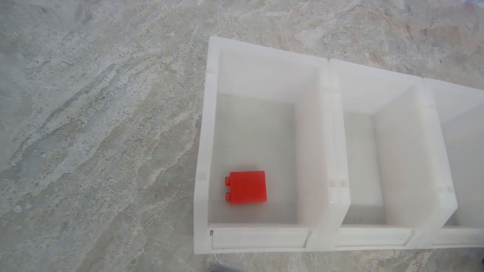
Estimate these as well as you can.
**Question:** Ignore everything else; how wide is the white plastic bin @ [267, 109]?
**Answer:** 11.7 centimetres.

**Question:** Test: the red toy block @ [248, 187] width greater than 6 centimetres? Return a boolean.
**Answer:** False

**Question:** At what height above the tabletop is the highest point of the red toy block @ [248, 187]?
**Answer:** 1.9 centimetres.

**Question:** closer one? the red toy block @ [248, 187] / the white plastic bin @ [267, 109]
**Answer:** The red toy block.

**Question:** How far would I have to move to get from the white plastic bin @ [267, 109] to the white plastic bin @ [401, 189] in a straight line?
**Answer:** 18.6 centimetres.

